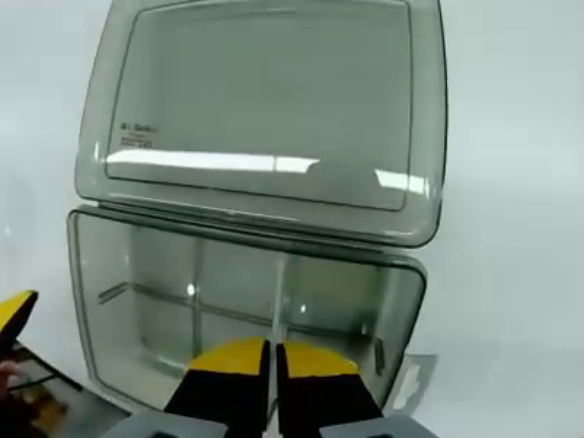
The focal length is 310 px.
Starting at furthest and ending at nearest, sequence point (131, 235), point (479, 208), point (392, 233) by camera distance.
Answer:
1. point (131, 235)
2. point (479, 208)
3. point (392, 233)

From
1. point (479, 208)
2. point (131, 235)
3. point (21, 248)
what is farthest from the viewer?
point (21, 248)

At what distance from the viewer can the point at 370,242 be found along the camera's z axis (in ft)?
0.352

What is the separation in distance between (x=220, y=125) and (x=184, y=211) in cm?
3.9

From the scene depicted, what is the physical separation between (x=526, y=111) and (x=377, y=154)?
9.6cm

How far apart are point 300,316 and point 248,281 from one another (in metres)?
0.033

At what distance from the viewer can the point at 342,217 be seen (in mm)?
116

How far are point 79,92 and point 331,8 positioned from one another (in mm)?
173

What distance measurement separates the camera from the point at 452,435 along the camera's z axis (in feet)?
0.514

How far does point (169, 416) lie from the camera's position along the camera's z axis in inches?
2.27

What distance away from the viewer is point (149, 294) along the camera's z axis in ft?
0.570

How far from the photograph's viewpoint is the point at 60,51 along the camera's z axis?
0.529 feet

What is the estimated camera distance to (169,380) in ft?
0.557

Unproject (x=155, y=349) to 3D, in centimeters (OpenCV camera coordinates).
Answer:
(-9.2, 9.1, 18.2)

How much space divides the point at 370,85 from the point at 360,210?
1.97 inches

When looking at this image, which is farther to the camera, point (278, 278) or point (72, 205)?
point (72, 205)

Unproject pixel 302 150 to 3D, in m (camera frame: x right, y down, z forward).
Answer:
(0.004, -0.027, 0.119)

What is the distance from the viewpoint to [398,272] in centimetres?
14.6

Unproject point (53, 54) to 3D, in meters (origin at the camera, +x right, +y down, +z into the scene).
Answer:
(-0.188, -0.129, 0.163)

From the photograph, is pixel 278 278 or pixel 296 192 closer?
pixel 296 192

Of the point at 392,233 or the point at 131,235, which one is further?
the point at 131,235

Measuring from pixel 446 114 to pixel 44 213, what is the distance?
10.59 inches

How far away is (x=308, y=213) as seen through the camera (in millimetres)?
118
